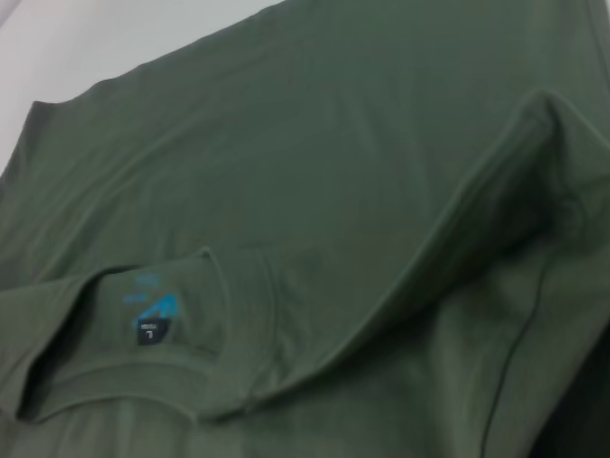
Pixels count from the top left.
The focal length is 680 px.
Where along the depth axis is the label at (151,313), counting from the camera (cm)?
38.0 centimetres
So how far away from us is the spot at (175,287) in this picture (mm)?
385 millimetres
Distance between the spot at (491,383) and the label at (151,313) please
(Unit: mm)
208 millimetres
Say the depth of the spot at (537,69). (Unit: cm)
34.2 centimetres
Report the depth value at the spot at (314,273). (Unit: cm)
33.0 centimetres
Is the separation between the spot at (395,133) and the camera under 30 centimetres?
nope
